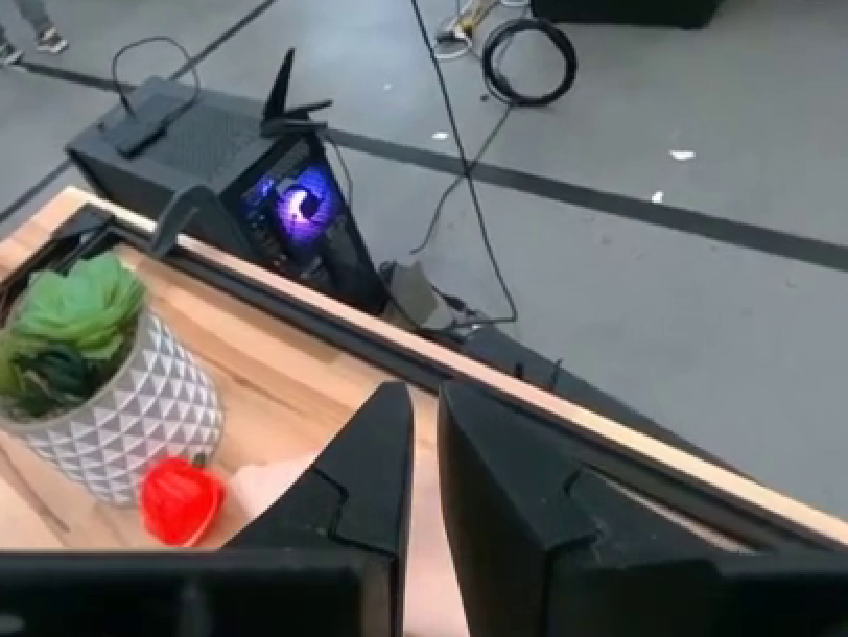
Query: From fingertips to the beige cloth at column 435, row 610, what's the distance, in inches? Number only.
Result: 13.1
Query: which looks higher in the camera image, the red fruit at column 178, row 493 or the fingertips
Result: The fingertips.
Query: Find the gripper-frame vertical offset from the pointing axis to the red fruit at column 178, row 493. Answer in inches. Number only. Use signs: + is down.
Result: 9.6
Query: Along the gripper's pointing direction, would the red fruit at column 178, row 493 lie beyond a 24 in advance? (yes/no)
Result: No.
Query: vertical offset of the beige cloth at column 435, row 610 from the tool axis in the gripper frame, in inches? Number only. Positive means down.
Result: 10.1
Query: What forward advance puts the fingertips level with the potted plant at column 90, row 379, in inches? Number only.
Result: 12.2
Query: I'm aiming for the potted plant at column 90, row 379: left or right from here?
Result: left
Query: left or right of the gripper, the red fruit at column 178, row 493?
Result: left
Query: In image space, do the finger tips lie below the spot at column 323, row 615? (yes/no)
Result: No.
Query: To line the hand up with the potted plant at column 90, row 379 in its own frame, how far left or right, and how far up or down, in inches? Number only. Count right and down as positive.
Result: [-7.6, 6.2]
